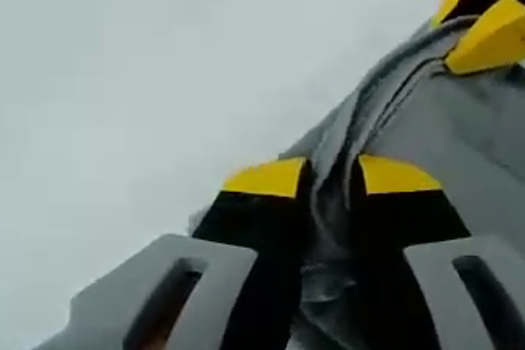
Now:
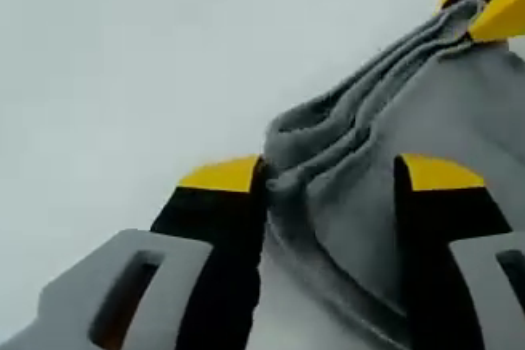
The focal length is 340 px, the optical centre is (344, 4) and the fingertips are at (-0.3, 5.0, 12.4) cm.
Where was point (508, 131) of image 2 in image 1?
[511, 152]
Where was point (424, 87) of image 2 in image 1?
[419, 104]
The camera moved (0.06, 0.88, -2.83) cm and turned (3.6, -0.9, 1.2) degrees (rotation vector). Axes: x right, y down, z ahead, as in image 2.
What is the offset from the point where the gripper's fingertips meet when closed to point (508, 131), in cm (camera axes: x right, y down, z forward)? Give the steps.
In image 1: (511, 152)
Lens distortion: too large to triangulate
Estimated depth ≈ 15.4 cm
Right of the camera ≈ 8.6 cm
Down from the camera ≈ 6.7 cm
From the fingertips = (right, down, depth) - fingertips = (8.6, 6.7, 15.4) - (-0.3, 5.0, 12.4) = (8.9, 1.7, 3.0) cm
Between the fingers? no
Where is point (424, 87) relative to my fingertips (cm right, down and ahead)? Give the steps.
In image 1: (419, 104)
Lens distortion: small
With the camera's turn undone = (419, 104) rotated by (-3.6, 0.9, -1.2) degrees = (429, 126)
Disparity in y = 126 - 87 = 39 px
Pixels from centre = 126 - 4 = 122 px
Depth = (focal length * move down - pixels from centre * move ahead) / disparity = (340 * 0.88 - 122 * (-2.83)) / 39 = (299.2 - (-345.26)) / 39 = 644.46 / 39 = 16.5 cm
Right of the camera ≈ 4.1 cm
Down from the camera ≈ 4.2 cm
From the fingertips = (right, down, depth) - fingertips = (4.1, 4.2, 16.5) - (-0.3, 5.0, 12.4) = (4.4, -0.8, 4.1) cm
Between the fingers? no
